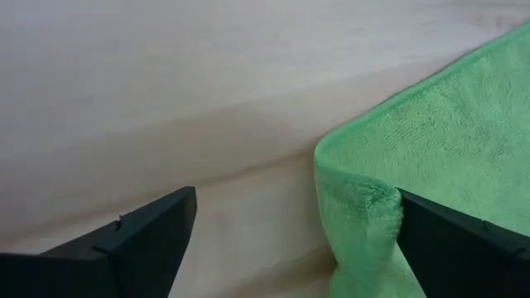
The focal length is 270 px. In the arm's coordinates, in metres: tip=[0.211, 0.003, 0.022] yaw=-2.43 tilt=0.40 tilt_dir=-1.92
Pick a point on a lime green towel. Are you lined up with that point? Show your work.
Lime green towel: pixel (439, 144)
Spot straight below the gripper: (271, 183)
Offset right in the image ≈ 0.104 m
Offset up in the image ≈ 0.016 m
Image right, in the arm's axes = (cos(yaw), sin(yaw)) = (cos(-2.43), sin(-2.43)) = (-0.757, -0.653)
Image up, in the arm's axes = (-sin(yaw), cos(yaw)) = (0.653, -0.757)
Move = offset right × image right + offset up × image up = 0.104 × (-0.757, -0.653) + 0.016 × (0.653, -0.757) = (-0.068, -0.080) m
Goal = tip + move = (0.211, 0.003) + (-0.068, -0.080) = (0.143, -0.077) m
Distance to move = √((-0.068)² + (-0.080)²) = 0.105 m
Lined up (within 0.02 m)? 0.105 ≥ 0.02, so no
